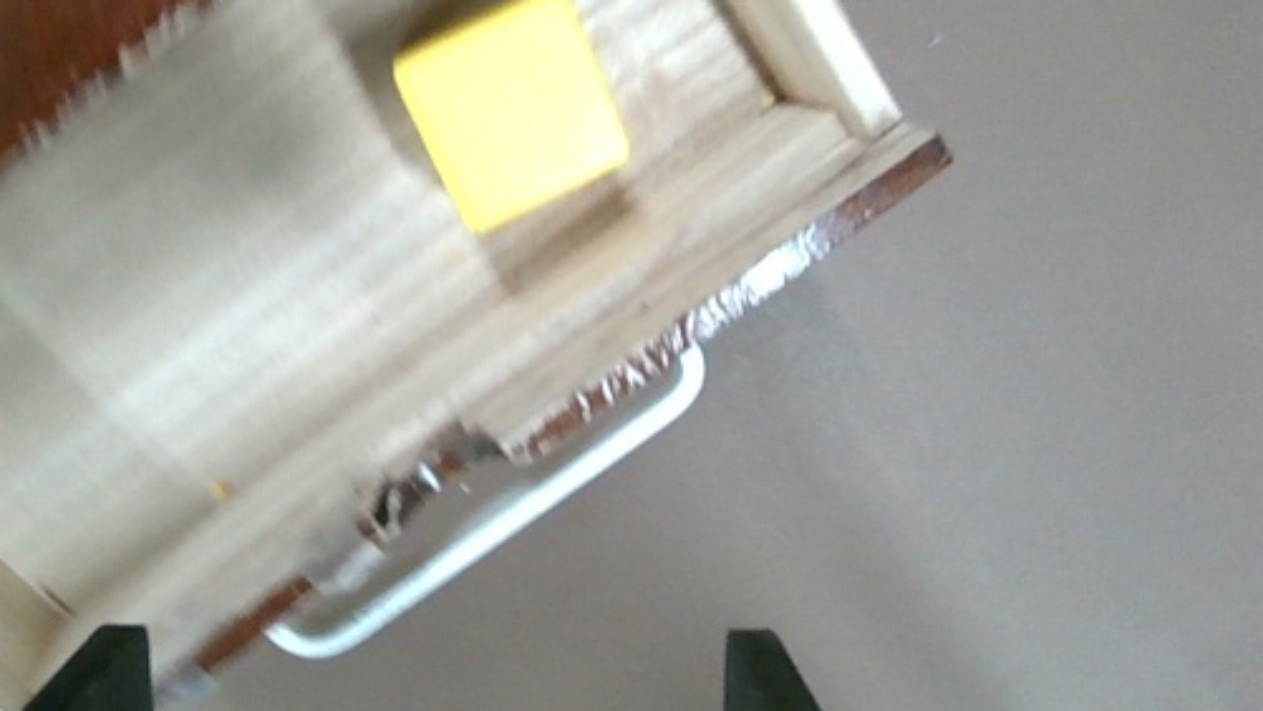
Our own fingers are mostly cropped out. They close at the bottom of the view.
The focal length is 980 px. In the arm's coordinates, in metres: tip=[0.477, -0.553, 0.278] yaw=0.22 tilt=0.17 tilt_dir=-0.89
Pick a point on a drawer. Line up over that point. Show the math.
Drawer: at (142, 389)
Where the gripper would land: (431, 423)
Gap right in the image ≈ -0.094 m
Gap up in the image ≈ 0.003 m
Image right, in the arm's axes = (cos(yaw), sin(yaw)) = (cos(0.22), sin(0.22)) = (0.976, 0.218)
Image up, in the arm's axes = (-sin(yaw), cos(yaw)) = (-0.218, 0.976)
Move = gap right * image right + gap up * image up = -0.094 * (0.976, 0.218) + 0.003 * (-0.218, 0.976) = (-0.092, -0.018) m
New position = tip + move = (0.477, -0.553) + (-0.092, -0.018) = (0.385, -0.571) m
Distance to move = sqrt((-0.092)^2 + (-0.018)^2) = 0.094 m
Lined up before the move (within 0.02 m)? 0.094 >= 0.02, so no
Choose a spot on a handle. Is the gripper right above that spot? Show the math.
Handle: at (331, 629)
Where the gripper would land: (431, 423)
Gap right in the image ≈ -0.038 m
Gap up in the image ≈ -0.087 m
Image right, in the arm's axes = (cos(yaw), sin(yaw)) = (cos(0.22), sin(0.22)) = (0.976, 0.218)
Image up, in the arm's axes = (-sin(yaw), cos(yaw)) = (-0.218, 0.976)
Move = gap right * image right + gap up * image up = -0.038 * (0.976, 0.218) + (-0.087) * (-0.218, 0.976) = (-0.018, -0.093) m
New position = tip + move = (0.477, -0.553) + (-0.018, -0.093) = (0.459, -0.646) m
Distance to move = sqrt((-0.018)^2 + (-0.093)^2) = 0.095 m
Lined up (within 0.02 m)? 0.095 >= 0.02, so no
